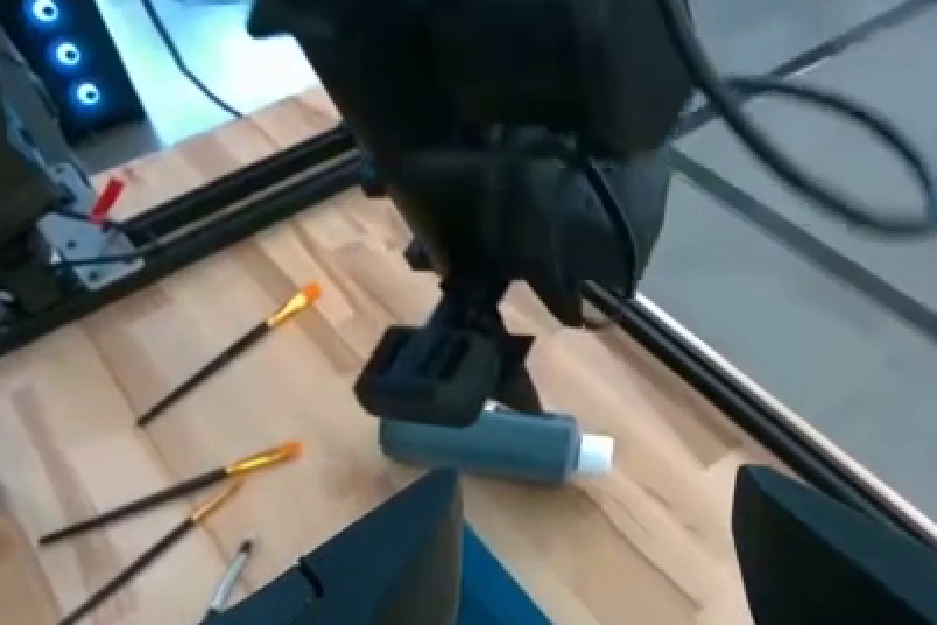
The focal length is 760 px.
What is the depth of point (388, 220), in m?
0.728
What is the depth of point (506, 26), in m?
0.217
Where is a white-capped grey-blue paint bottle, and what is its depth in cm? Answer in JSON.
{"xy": [525, 448], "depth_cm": 52.3}
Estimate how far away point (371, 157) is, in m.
0.282
